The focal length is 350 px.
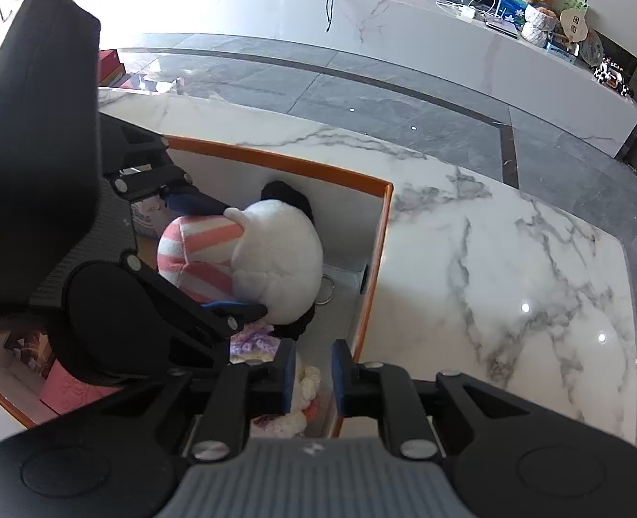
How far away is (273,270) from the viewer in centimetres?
21.5

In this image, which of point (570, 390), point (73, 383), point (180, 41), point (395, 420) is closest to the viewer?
point (395, 420)

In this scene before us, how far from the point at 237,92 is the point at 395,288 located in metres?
1.158

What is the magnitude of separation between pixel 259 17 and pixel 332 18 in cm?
35.5

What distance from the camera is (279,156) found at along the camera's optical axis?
0.746 ft

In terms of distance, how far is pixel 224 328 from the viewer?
0.172 m

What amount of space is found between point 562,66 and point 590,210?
0.629 meters

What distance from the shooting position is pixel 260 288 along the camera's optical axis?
0.213 metres

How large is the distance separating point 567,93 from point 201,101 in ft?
4.941

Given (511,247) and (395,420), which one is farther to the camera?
(511,247)

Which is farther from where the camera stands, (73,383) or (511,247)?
(511,247)

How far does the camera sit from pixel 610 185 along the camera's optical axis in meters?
1.119

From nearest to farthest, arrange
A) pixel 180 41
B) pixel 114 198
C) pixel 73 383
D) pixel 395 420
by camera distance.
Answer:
pixel 395 420
pixel 114 198
pixel 73 383
pixel 180 41

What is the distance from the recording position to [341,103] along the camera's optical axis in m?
1.184

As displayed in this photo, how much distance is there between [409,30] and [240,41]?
2.602 feet

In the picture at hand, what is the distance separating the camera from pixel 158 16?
57.14 inches

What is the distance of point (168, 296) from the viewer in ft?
0.475

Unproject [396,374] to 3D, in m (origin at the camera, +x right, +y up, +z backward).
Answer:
(0.022, -0.032, -0.094)

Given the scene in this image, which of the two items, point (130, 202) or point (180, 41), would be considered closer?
point (130, 202)

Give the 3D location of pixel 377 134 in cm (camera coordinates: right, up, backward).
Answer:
(18.9, 40.2, -109.4)

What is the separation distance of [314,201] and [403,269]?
12.4cm

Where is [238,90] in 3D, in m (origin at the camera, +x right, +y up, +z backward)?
(-0.298, 0.630, -1.205)

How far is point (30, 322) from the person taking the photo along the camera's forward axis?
0.289ft
